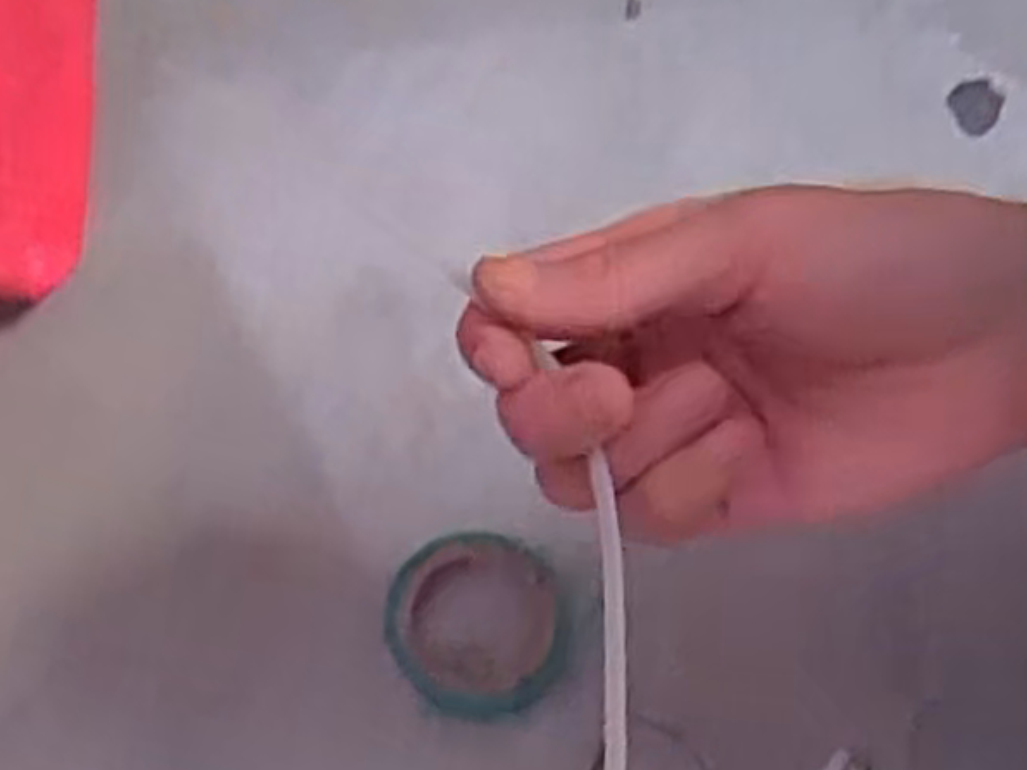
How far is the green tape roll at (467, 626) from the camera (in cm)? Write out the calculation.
Edge pixels: (478, 530), (478, 722)
Real size ≈ 6.4 cm
Size in pixels = 722 − 530 = 192 px
Focal length ≈ 1350 px
Distance from the camera = focal length × real size ÷ size in pixels = 1350 × 6.4 ÷ 192 = 45.0 cm
